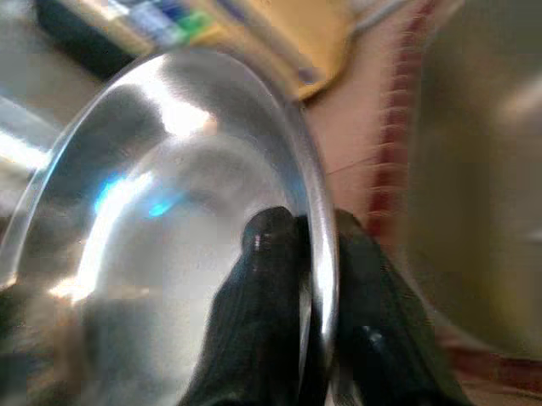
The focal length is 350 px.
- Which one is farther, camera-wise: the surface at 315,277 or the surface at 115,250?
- The surface at 115,250 is further.
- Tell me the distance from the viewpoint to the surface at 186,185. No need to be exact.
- The depth is 157 mm.
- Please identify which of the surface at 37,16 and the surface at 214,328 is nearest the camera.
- Pretty sure it's the surface at 214,328.
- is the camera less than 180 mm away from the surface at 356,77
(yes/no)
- no
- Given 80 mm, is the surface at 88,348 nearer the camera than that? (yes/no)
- no
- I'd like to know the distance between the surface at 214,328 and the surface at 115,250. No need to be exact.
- It comes to 134 mm.
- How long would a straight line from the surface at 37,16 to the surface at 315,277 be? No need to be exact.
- Somewhere around 446 mm.
